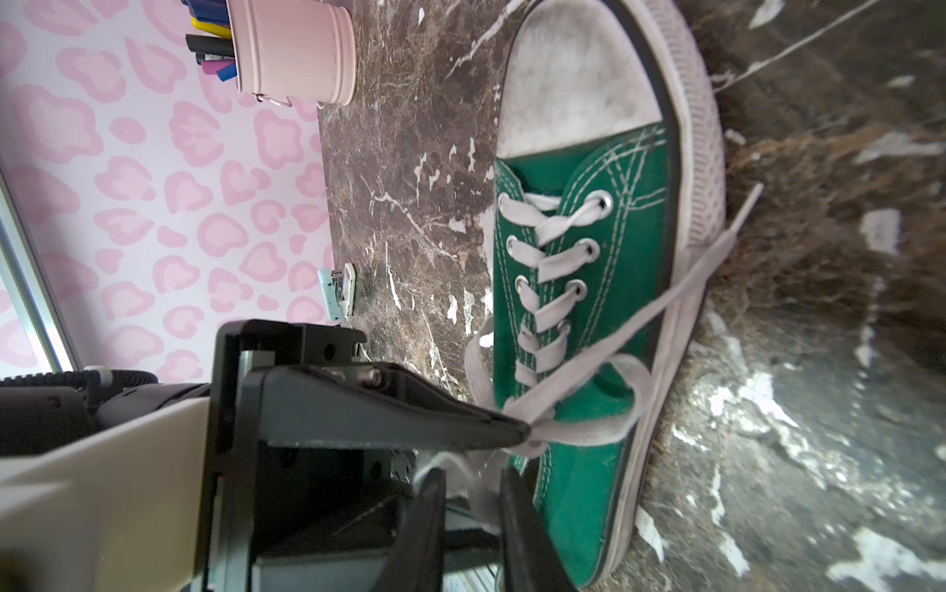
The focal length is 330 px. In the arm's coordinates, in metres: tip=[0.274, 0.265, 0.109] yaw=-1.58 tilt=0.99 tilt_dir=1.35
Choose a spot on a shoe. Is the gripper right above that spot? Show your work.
Shoe: at (612, 245)
Spot straight below the gripper: (589, 416)
Offset right in the picture ≈ -0.008 m, after correcting for the viewing angle (in raw pixels, the point is right of the landing spot)
Offset up in the picture ≈ 0.058 m
Picture right, in the arm's axes = (cos(yaw), sin(yaw)) = (cos(-1.58), sin(-1.58)) = (-0.009, -1.000)
Picture up, in the arm's axes = (-sin(yaw), cos(yaw)) = (1.000, -0.009)
Move = offset right * picture right + offset up * picture up = -0.008 * (-0.009, -1.000) + 0.058 * (1.000, -0.009) = (0.058, 0.007) m
Target = tip + move = (0.274, 0.265) + (0.058, 0.007) = (0.332, 0.272) m
Length of the move = sqrt(0.058^2 + 0.007^2) = 0.058 m
Lined up (within 0.02 m)? 0.058 >= 0.02, so no
